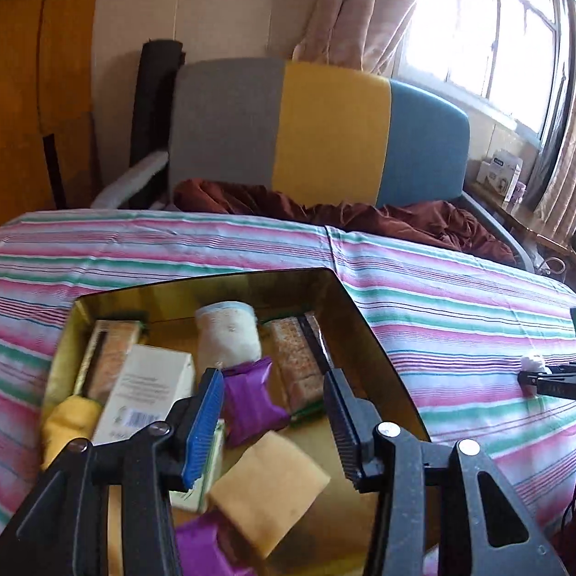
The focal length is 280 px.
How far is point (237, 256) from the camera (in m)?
0.381
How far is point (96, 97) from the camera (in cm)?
85.9
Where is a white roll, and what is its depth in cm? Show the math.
Location: (226, 335)
Edge pixels: (198, 338), (258, 330)
Span in pixels = √((258 - 198)² + (338 - 330)²) = 61 px
True span ≈ 5.3 cm
Distance = focal length · true span / span in pixels = 280 · 5.3 / 61 = 24.3 cm
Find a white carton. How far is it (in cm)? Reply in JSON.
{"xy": [146, 388], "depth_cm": 17.4}
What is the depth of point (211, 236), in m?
0.410
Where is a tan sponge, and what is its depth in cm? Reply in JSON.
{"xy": [268, 491], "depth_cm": 14.1}
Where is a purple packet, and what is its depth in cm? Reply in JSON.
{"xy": [249, 399], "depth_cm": 19.7}
